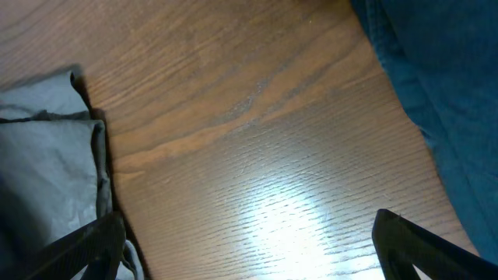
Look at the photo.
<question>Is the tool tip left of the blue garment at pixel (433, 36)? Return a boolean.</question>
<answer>true</answer>
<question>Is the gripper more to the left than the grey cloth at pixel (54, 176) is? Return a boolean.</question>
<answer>false</answer>
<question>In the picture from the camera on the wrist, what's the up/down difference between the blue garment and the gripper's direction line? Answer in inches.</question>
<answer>2.5in up</answer>
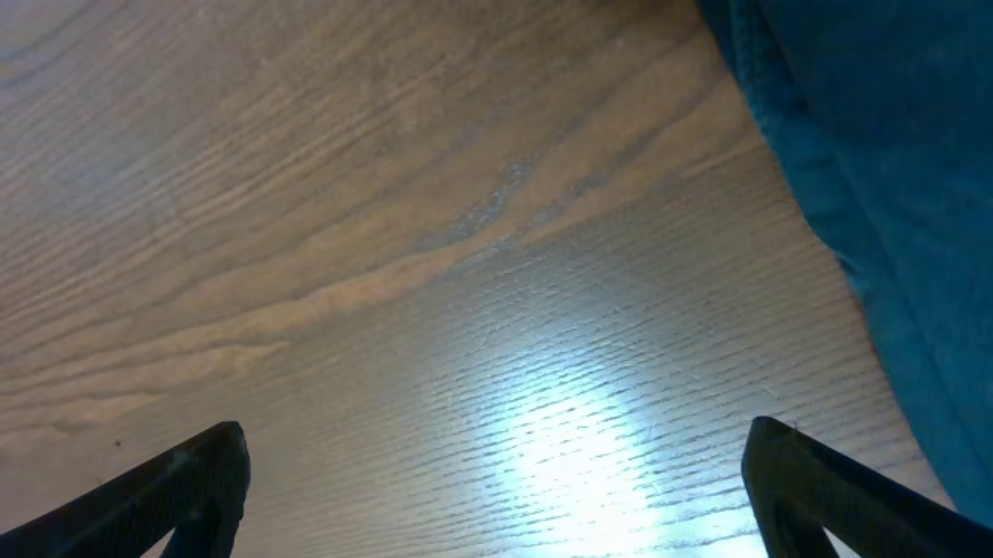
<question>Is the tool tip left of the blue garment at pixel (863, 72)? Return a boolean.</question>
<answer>true</answer>
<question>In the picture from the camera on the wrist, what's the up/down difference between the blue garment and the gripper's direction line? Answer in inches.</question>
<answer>2.5in up</answer>
